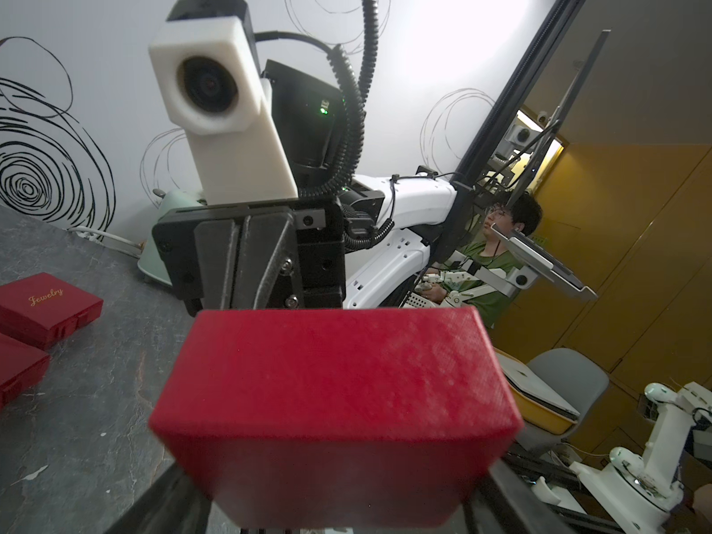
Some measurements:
### How far from the camera would you say the spot at (x=607, y=510) is?
a) 67.3cm
b) 130.9cm
c) 17.8cm
d) 34.6cm
a

### Where along the depth axis is the spot at (x=393, y=404), counting from the camera?
a) 21.5cm
b) 6.4cm
c) 3.5cm
d) 11.8cm
b

### Which of the two, the spot at (x=81, y=118) or the spot at (x=457, y=386), is further from the camera?
a) the spot at (x=81, y=118)
b) the spot at (x=457, y=386)
a

